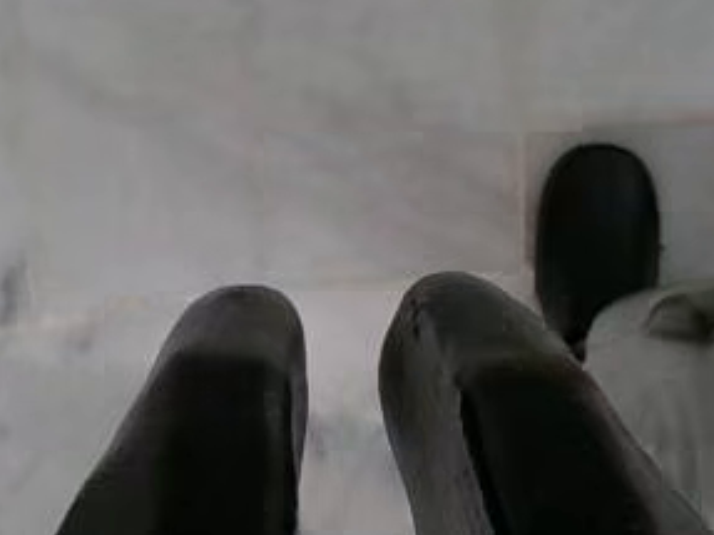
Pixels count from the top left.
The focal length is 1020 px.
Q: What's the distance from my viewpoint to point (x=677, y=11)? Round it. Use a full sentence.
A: In camera coordinates, point (x=677, y=11) has a depth of 63 centimeters.
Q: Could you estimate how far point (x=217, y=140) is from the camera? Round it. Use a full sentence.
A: From the viewpoint of this photo, point (x=217, y=140) is 67 centimeters away.
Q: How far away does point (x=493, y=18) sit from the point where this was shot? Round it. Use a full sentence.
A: The z-distance from the camera to point (x=493, y=18) is 64 centimeters.
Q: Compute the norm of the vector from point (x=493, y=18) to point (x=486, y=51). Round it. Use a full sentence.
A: The distance of point (x=493, y=18) from point (x=486, y=51) is about 2 centimeters.
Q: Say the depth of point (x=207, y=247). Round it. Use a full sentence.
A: Point (x=207, y=247) sits 68 centimeters from the camera.
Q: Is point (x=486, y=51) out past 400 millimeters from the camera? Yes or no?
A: Yes
